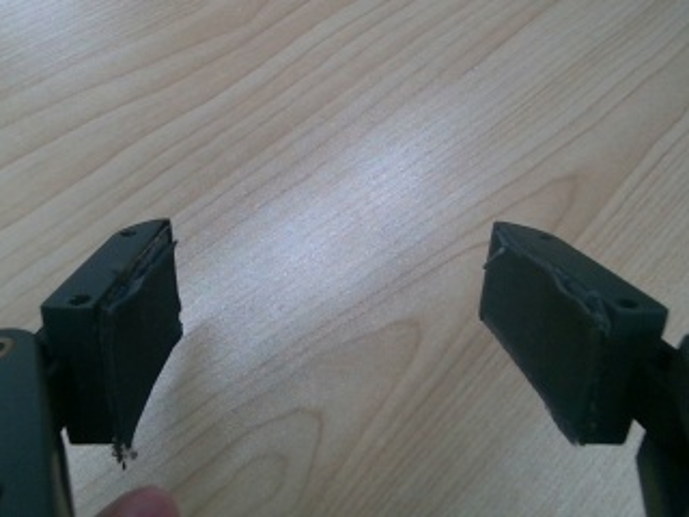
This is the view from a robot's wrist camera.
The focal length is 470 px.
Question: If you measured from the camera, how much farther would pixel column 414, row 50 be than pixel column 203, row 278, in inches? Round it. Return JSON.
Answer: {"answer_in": 2}

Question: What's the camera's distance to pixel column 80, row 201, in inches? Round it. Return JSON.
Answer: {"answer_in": 5}

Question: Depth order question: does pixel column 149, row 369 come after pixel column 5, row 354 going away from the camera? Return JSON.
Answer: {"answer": true}

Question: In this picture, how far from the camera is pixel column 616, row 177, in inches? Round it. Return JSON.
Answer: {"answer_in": 7}

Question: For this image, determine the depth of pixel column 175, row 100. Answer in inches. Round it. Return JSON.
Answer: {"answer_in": 6}

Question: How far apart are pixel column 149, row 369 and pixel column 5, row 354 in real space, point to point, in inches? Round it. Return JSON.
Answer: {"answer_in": 1}

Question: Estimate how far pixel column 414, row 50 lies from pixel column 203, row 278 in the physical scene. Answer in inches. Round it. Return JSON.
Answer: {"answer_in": 5}

